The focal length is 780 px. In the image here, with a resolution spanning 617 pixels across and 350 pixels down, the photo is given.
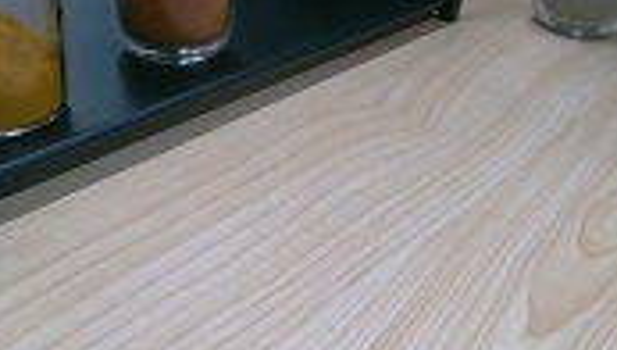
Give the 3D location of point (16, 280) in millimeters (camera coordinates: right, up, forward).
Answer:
(-100, -36, 255)

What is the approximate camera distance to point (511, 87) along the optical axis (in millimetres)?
446

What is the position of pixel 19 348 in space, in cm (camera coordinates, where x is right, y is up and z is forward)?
(-8.9, -5.3, 22.9)

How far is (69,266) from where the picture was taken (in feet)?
0.87

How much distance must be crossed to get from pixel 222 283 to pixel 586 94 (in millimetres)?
272

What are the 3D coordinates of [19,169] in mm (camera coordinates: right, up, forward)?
(-112, 2, 291)

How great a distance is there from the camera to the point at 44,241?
0.28m

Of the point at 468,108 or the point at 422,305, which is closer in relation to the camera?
the point at 422,305

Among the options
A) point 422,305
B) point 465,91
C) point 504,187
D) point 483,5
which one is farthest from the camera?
point 483,5

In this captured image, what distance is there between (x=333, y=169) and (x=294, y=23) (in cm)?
15.0

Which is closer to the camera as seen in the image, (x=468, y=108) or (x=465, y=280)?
(x=465, y=280)

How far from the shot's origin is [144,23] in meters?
0.38

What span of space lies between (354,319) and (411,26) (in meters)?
0.29

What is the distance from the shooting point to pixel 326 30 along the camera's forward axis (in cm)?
46.1

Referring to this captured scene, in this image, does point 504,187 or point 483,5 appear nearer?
point 504,187

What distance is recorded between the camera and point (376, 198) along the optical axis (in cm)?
33.1

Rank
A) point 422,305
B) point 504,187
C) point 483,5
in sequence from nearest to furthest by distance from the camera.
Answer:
point 422,305, point 504,187, point 483,5

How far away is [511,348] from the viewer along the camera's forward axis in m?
0.26

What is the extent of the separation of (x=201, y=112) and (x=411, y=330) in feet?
0.54

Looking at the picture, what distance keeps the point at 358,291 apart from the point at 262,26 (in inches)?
8.85

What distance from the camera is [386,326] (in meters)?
0.26

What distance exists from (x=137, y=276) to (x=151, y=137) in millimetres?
101

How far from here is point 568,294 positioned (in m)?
0.29
